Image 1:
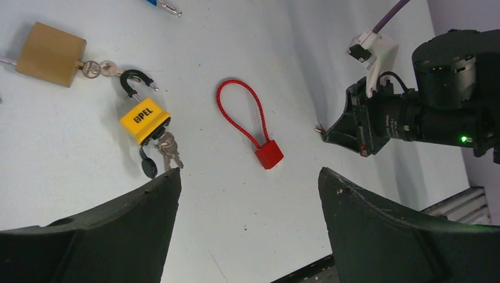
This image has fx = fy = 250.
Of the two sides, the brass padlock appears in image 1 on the left.
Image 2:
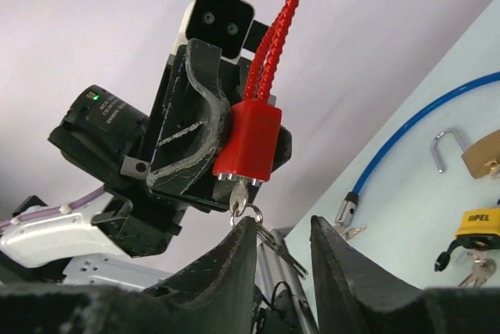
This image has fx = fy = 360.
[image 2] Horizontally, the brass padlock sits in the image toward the right.
